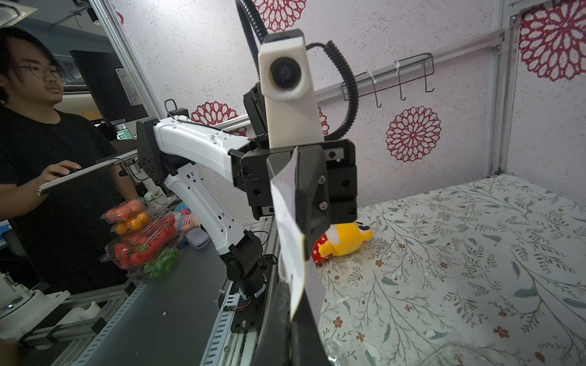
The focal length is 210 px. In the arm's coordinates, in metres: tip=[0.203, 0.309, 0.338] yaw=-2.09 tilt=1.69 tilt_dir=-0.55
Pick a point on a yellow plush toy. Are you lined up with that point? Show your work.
Yellow plush toy: at (342, 239)
Where the gripper would land if lowered straight down: (291, 296)
Gap right in the picture ≈ 0.060 m
Gap up in the picture ≈ 0.352 m
Picture right, in the arm's axes = (cos(yaw), sin(yaw)) = (cos(-2.09), sin(-2.09)) = (-0.496, -0.868)
Picture up, in the arm's axes = (-sin(yaw), cos(yaw)) = (0.868, -0.496)
Move = gap right × picture right + gap up × picture up = 0.060 × (-0.496, -0.868) + 0.352 × (0.868, -0.496) = (0.276, -0.227) m
New position = tip + move = (0.203, 0.309) + (0.276, -0.227) = (0.479, 0.082) m
Distance to move = √(0.276² + (-0.227)²) = 0.357 m
Lined up (within 0.02 m)? 0.357 ≥ 0.02, so no
